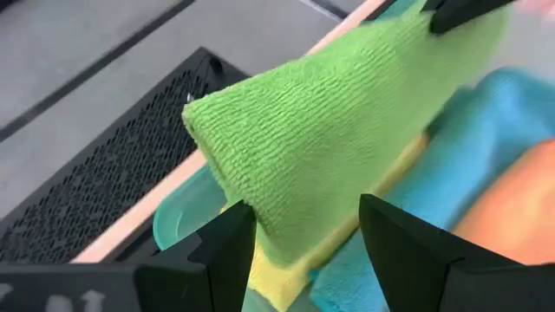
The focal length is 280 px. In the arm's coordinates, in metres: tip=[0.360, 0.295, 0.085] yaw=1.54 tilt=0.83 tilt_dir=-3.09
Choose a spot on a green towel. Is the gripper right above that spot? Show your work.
Green towel: at (303, 133)
Where the gripper would land: (306, 210)
Gap right in the picture ≈ 0.000 m
Gap up in the picture ≈ 0.025 m
Picture right, in the arm's axes = (cos(yaw), sin(yaw)) = (cos(1.54), sin(1.54)) = (0.031, 1.000)
Picture up, in the arm's axes = (-sin(yaw), cos(yaw)) = (-1.000, 0.031)
Move = gap right × picture right + gap up × picture up = 0.000 × (0.031, 1.000) + 0.025 × (-1.000, 0.031) = (-0.025, 0.001) m
Target = tip + move = (0.360, 0.295) + (-0.025, 0.001) = (0.335, 0.296) m
Length of the move = √((-0.025)² + 0.001²) = 0.025 m
Lined up (within 0.02 m)? 0.025 ≥ 0.02, so no
